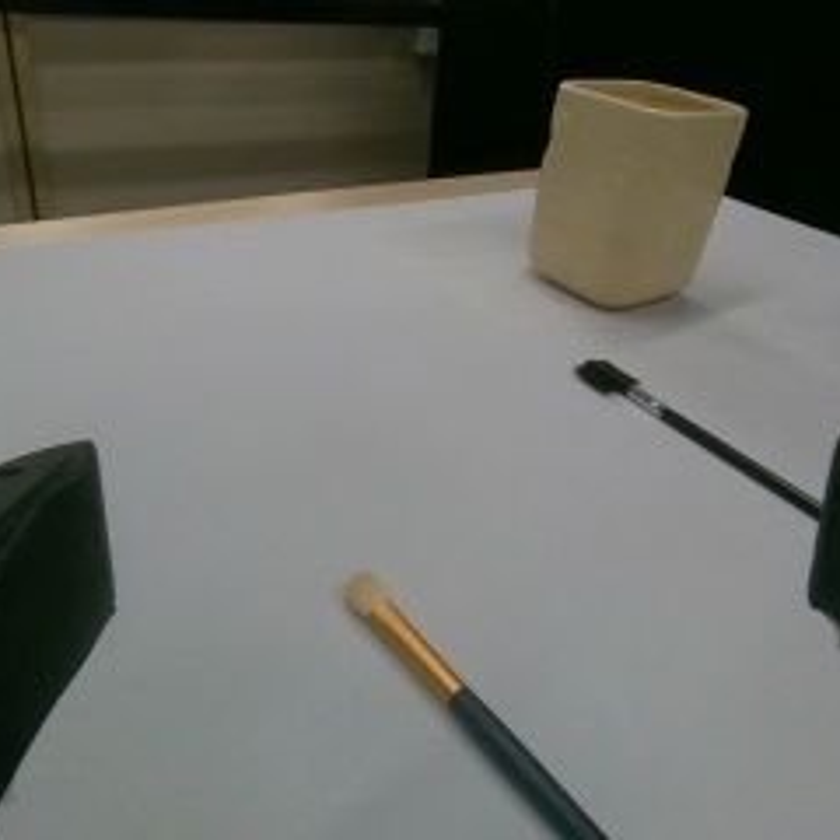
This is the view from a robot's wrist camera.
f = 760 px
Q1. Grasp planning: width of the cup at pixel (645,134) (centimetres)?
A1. 9.7 cm

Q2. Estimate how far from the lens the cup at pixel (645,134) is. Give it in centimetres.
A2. 38.1 cm

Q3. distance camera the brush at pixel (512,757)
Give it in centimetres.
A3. 18.8 cm

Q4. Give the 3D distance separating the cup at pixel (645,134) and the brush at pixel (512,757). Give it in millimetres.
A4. 314 mm

